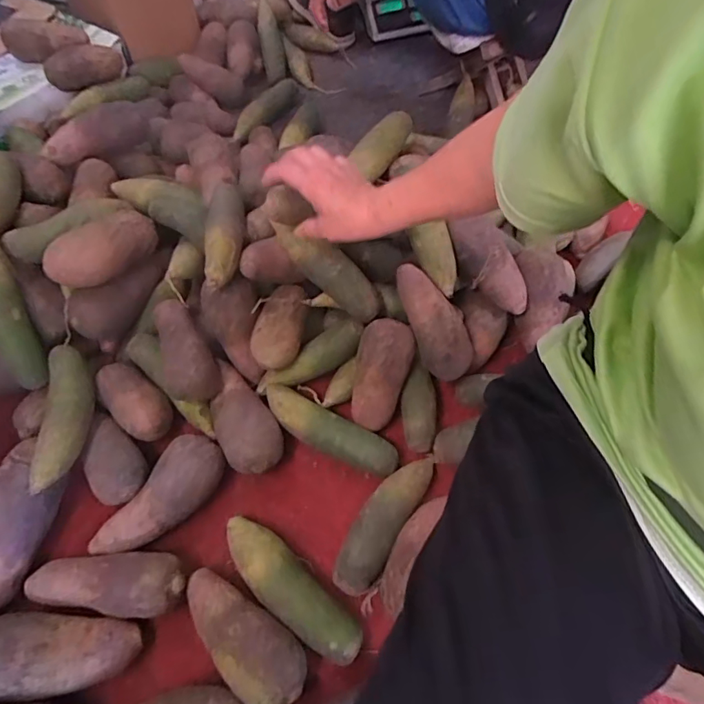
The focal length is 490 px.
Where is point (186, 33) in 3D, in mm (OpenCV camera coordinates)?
(-477, -916, 1409)

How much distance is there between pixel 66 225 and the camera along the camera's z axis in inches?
27.25

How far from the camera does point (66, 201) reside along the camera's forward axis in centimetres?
80.2

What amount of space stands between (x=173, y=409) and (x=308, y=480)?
216 mm

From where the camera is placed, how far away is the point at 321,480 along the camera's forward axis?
684mm

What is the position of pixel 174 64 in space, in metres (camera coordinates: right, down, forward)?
(-0.418, -0.675, 1.149)

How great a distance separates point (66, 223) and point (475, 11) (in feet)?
2.50

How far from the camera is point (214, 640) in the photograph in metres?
0.53

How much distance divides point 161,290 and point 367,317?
1.071 feet

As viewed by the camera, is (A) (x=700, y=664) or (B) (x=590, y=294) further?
(B) (x=590, y=294)

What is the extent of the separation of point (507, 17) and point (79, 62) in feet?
2.58

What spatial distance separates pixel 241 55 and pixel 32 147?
1.729ft

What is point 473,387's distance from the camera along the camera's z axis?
0.69m

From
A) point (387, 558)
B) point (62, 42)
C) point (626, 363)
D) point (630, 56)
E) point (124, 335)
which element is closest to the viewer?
point (630, 56)

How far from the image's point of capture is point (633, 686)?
0.878 feet

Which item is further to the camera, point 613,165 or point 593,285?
point 593,285

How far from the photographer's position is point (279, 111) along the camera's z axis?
1.12m

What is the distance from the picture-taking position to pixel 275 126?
1.09 metres

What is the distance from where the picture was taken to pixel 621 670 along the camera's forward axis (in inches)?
10.66

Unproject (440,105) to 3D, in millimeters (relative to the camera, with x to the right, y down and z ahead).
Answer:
(209, -579, 1149)

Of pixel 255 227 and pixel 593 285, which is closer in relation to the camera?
pixel 255 227

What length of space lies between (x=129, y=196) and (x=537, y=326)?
2.175 feet

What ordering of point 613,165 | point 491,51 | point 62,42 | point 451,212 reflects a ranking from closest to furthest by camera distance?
point 613,165
point 451,212
point 491,51
point 62,42
